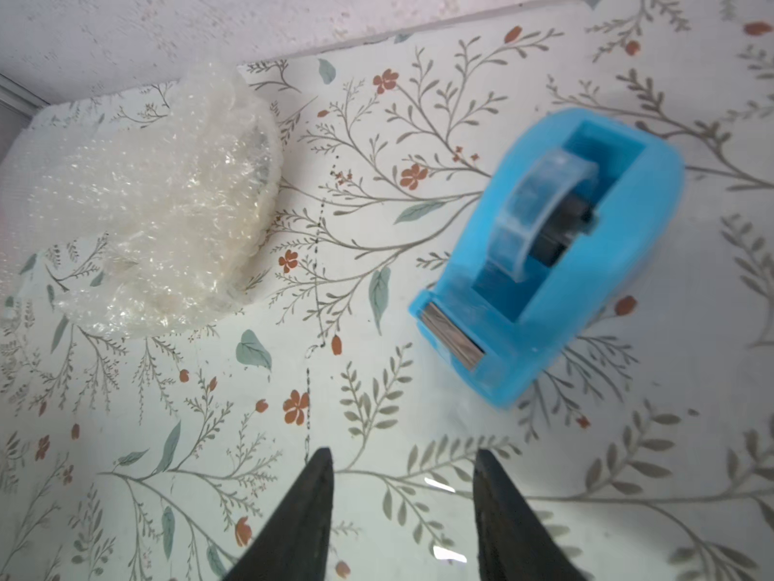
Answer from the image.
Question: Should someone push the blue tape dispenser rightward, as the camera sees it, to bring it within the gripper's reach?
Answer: no

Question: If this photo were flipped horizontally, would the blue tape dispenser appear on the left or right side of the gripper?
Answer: left

